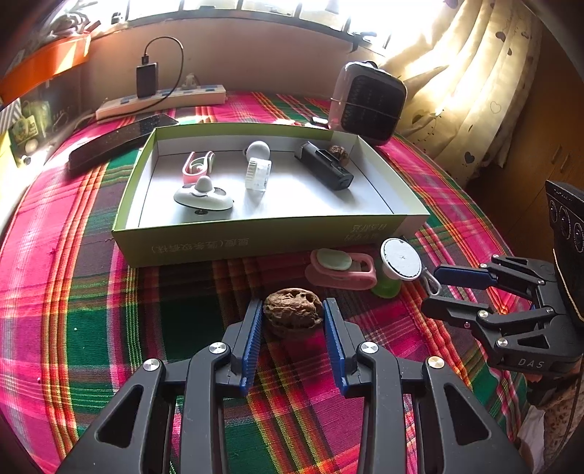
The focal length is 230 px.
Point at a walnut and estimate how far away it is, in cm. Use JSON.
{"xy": [294, 316], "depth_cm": 10.5}
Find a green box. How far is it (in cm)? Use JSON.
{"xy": [255, 244], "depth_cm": 13.7}
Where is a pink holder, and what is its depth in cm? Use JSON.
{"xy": [343, 275], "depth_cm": 13.2}
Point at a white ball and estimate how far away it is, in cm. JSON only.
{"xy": [258, 148], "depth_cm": 19.9}
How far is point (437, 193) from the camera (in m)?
0.298
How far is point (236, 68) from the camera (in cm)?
39.7
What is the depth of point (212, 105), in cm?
32.9
